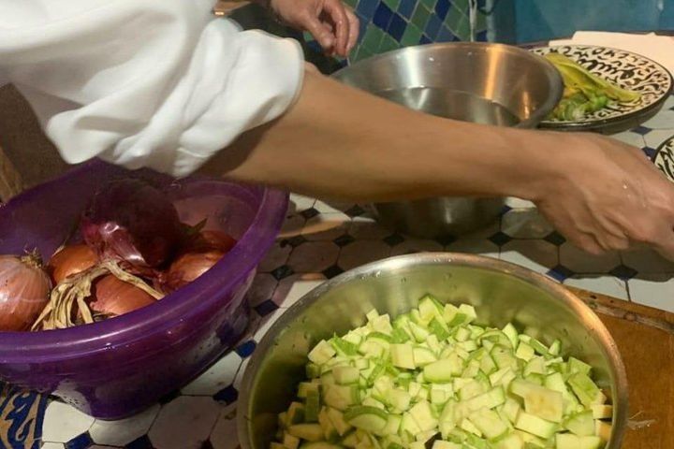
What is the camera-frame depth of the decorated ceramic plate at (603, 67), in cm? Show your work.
Edges: (536, 53), (662, 65)
Real size across the line of sight ≈ 19.3 cm
Size in pixels = √((662 − 536)² + (65 − 53)²) = 127 px
Focal length ≈ 630 px
Depth = focal length × real size / size in pixels = 630 × 19.3 / 127 = 95.7 cm
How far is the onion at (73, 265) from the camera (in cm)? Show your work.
Edges: (51, 275), (96, 253)
Real size across the line of sight ≈ 5.4 cm
Size in pixels = √((96 − 51)² + (275 − 253)²) = 50 px
Depth = focal length × real size / size in pixels = 630 × 5.4 / 50 = 68.0 cm
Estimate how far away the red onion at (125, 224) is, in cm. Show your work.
Edges: (85, 208), (182, 238)
Real size across the line of sight ≈ 11.0 cm
Size in pixels = √((182 − 85)² + (238 − 208)²) = 102 px
Depth = focal length × real size / size in pixels = 630 × 11.0 / 102 = 67.9 cm
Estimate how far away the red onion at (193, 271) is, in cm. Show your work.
Edges: (161, 290), (220, 251)
Real size across the line of sight ≈ 7.3 cm
Size in pixels = √((220 − 161)² + (290 − 251)²) = 71 px
Depth = focal length × real size / size in pixels = 630 × 7.3 / 71 = 64.8 cm
